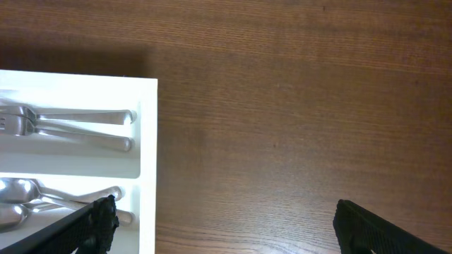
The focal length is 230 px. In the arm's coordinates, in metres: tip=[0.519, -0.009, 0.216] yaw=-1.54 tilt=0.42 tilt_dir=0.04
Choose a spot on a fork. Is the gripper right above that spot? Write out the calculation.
Fork: at (16, 125)
Spot straight below the gripper: (224, 151)
Gap right in the picture ≈ -0.271 m
Gap up in the picture ≈ 0.031 m
Picture right, in the arm's axes = (cos(yaw), sin(yaw)) = (cos(-1.54), sin(-1.54)) = (0.031, -1.000)
Picture up, in the arm's axes = (-sin(yaw), cos(yaw)) = (1.000, 0.031)
Move = gap right × picture right + gap up × picture up = -0.271 × (0.031, -1.000) + 0.031 × (1.000, 0.031) = (0.023, 0.272) m
Target = tip + move = (0.519, -0.009) + (0.023, 0.272) = (0.542, 0.263) m
Length of the move = √(0.023² + 0.272²) = 0.273 m
Lined up (within 0.02 m)? 0.273 ≥ 0.02, so no
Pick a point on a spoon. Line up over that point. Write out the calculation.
Spoon: at (19, 190)
Spot straight below the gripper: (224, 151)
Gap right in the picture ≈ -0.270 m
Gap up in the picture ≈ -0.054 m
Picture right, in the arm's axes = (cos(yaw), sin(yaw)) = (cos(-1.54), sin(-1.54)) = (0.031, -1.000)
Picture up, in the arm's axes = (-sin(yaw), cos(yaw)) = (1.000, 0.031)
Move = gap right × picture right + gap up × picture up = -0.270 × (0.031, -1.000) + (-0.054) × (1.000, 0.031) = (-0.062, 0.268) m
Target = tip + move = (0.519, -0.009) + (-0.062, 0.268) = (0.457, 0.259) m
Length of the move = √((-0.062)² + 0.268²) = 0.275 m
Lined up to begin with (within 0.02 m)? 0.275 ≥ 0.02, so no
